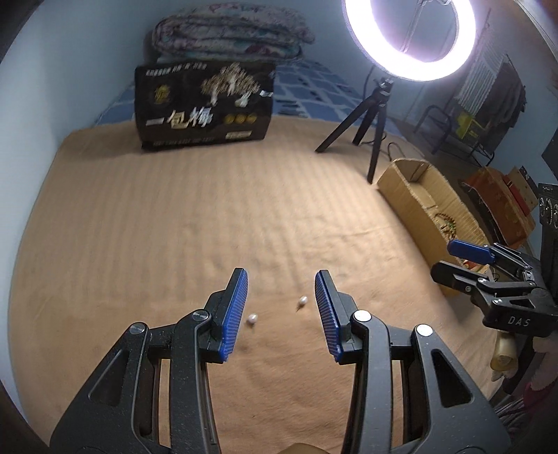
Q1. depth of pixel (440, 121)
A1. About 153.7 centimeters

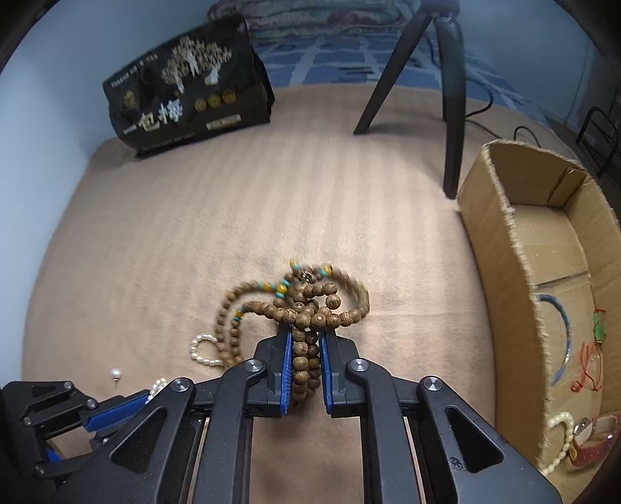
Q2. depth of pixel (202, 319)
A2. About 15.6 centimeters

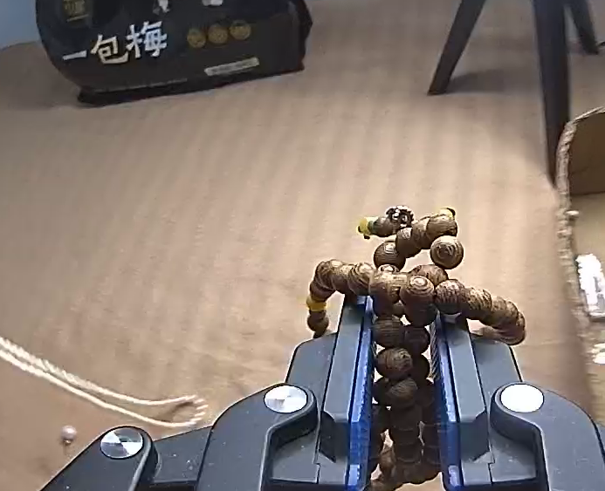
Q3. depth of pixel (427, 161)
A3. About 32.8 centimeters

